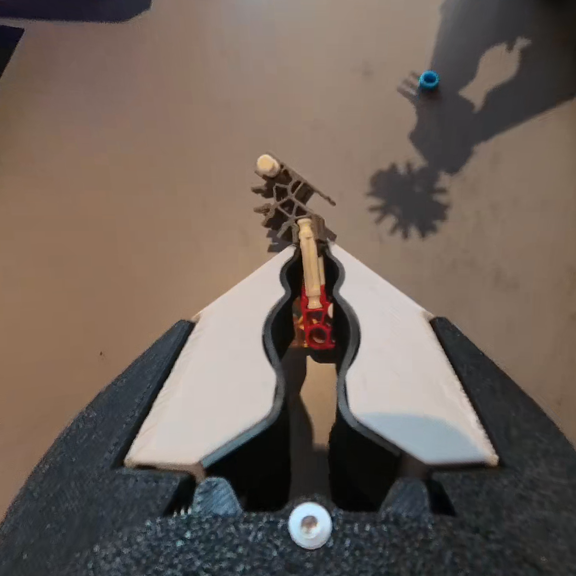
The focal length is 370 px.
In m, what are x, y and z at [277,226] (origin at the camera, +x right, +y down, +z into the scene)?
(-0.003, -0.025, 0.148)

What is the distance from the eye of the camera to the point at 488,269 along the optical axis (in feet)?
0.510

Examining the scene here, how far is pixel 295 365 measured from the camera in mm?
153

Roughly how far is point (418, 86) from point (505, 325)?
0.126 m

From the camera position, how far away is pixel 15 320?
0.168 m

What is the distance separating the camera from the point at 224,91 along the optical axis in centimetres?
19.2

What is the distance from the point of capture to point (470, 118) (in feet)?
0.579

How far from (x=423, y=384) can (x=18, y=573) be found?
71 millimetres

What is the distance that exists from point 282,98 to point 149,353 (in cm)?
15.2

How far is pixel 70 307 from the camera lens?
0.548ft

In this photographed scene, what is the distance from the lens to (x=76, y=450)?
6.8 centimetres

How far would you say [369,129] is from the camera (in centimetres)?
17.9

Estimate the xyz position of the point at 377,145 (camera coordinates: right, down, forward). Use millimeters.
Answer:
(45, -69, 177)

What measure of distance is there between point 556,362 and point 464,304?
0.043m

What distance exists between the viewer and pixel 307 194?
5.77 inches

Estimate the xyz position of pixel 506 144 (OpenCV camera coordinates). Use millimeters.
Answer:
(107, -70, 171)
